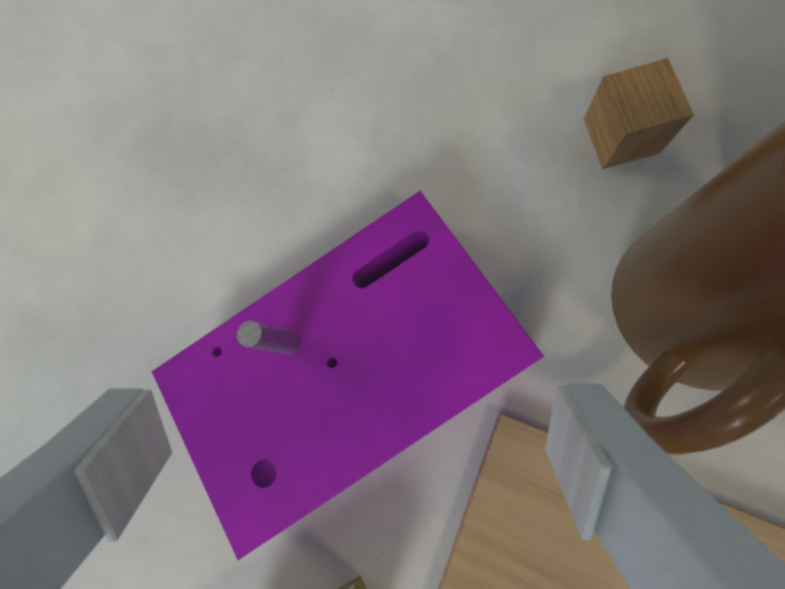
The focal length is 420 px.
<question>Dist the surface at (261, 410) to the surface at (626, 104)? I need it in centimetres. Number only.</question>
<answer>19</answer>
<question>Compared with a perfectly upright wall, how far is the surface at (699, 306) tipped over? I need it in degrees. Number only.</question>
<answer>0</answer>
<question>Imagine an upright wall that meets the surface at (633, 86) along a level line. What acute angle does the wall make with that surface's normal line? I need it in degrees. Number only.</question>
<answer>0</answer>
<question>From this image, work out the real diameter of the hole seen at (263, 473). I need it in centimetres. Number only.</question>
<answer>1</answer>
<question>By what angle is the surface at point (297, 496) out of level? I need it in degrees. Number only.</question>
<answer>0</answer>
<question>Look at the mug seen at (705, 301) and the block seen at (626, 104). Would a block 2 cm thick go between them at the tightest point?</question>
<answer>yep</answer>
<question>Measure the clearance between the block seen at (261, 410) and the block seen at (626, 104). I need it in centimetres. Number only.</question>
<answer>8</answer>
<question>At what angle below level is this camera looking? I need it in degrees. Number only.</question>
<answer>75</answer>
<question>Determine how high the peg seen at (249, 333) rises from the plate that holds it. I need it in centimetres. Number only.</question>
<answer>3</answer>
